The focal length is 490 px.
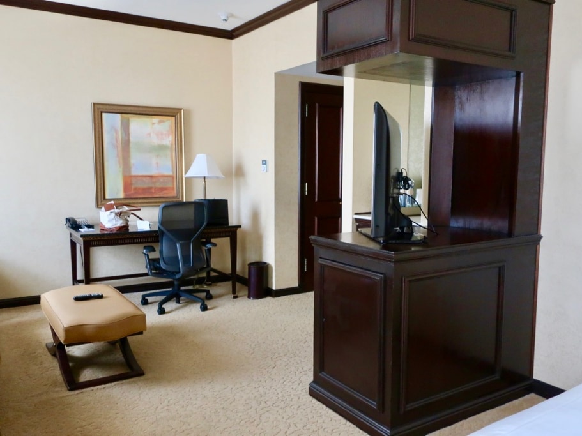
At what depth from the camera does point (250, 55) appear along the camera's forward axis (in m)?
5.11

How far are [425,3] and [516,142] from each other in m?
0.95

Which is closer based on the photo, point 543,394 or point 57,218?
point 543,394

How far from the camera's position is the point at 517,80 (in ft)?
8.31

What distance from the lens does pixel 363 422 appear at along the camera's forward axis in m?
2.38

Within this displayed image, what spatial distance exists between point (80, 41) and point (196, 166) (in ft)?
5.15

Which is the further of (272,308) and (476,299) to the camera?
(272,308)

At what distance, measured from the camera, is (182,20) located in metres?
4.97

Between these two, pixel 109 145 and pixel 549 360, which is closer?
pixel 549 360

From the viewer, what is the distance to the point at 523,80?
8.23 feet

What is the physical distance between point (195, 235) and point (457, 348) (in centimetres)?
266

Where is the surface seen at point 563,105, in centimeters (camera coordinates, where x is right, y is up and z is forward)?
(143, 59, 254)

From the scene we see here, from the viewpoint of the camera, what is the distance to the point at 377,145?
2.32m

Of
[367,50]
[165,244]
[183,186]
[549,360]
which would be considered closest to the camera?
[367,50]

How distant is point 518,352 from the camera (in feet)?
8.81

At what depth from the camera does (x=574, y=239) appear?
2535 mm

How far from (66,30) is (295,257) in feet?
10.1

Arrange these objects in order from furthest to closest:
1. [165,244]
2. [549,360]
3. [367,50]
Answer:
[165,244] > [549,360] > [367,50]

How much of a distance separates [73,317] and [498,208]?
2493mm

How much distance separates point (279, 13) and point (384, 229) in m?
2.95

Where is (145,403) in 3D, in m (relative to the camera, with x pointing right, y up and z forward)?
(-0.80, -1.02, 2.71)

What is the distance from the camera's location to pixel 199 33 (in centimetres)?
517

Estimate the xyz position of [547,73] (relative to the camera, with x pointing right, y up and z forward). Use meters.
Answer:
(1.37, 0.77, 2.59)
